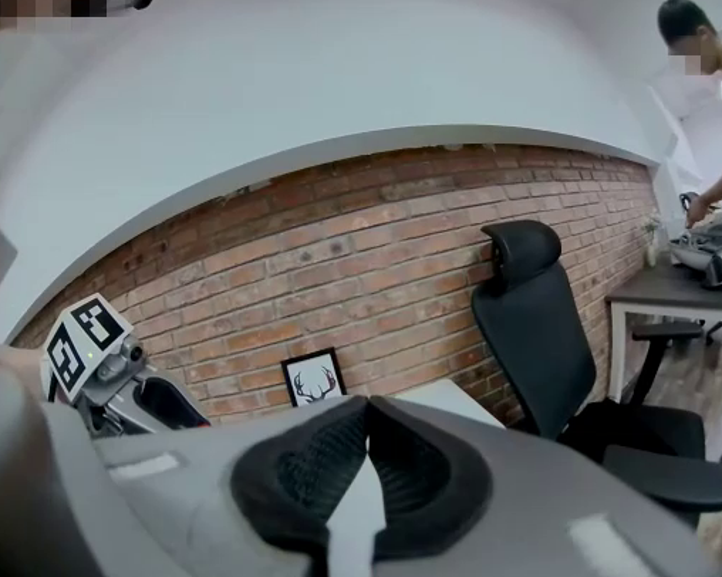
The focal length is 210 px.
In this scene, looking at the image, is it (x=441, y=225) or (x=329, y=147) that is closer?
(x=329, y=147)

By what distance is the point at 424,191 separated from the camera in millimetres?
595

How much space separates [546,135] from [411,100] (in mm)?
533

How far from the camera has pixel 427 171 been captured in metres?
0.596

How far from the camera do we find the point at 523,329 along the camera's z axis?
0.435 m

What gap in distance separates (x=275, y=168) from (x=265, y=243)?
0.665 feet

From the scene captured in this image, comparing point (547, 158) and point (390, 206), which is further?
point (547, 158)

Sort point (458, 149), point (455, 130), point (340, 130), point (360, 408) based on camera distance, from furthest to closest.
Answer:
point (458, 149) > point (455, 130) > point (340, 130) > point (360, 408)

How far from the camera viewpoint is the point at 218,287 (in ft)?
1.828

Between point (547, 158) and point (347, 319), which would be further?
point (547, 158)

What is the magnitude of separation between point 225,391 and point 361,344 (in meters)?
0.442

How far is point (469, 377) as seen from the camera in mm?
598

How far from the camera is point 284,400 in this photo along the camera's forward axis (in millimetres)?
563

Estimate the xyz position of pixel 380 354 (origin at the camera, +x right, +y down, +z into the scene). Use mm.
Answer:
(53, 185, 582)

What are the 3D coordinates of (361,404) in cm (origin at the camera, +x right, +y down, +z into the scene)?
(0.0, 5.7, 9.9)

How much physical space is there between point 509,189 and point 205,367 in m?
1.151

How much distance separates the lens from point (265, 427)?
7.1cm

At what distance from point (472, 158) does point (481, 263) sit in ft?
1.195

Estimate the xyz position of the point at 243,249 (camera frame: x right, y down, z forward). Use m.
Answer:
(-0.332, -0.111, 0.563)

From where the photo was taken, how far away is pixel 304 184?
22.57 inches

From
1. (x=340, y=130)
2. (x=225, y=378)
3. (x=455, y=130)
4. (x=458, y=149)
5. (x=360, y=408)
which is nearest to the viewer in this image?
(x=360, y=408)

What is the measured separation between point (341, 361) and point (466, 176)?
692mm

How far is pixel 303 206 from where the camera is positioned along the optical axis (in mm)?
574
